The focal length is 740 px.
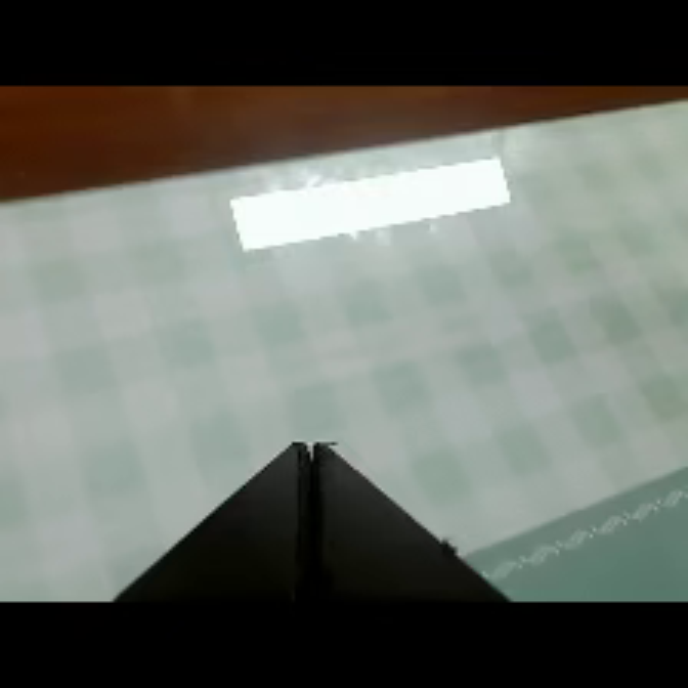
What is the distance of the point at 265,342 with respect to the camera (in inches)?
22.65

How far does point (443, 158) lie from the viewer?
70.7 centimetres

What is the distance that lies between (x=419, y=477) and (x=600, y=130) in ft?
1.50

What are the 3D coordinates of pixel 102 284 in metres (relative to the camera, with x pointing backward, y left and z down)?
(-0.565, 0.167, -0.055)

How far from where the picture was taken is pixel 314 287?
1.997 ft

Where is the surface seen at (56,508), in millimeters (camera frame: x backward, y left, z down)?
(-485, 174, 100)

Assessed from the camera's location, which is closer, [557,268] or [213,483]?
[213,483]

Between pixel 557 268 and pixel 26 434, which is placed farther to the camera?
pixel 557 268

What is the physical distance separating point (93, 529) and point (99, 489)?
0.03 metres

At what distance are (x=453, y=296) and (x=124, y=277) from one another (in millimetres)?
274

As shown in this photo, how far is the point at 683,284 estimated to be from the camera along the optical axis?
0.70m

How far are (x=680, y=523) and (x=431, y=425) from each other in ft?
0.69

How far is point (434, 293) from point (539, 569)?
239 millimetres

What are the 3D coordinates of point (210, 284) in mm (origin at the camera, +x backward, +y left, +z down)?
(-587, 88, -57)

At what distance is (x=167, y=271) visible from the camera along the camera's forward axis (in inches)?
22.95

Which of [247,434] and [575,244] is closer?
[247,434]

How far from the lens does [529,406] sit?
60.1 cm

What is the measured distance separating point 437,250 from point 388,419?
6.89 inches

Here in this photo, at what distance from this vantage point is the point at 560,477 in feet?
1.90

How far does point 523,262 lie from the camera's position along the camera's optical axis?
0.67 metres

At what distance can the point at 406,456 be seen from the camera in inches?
21.93
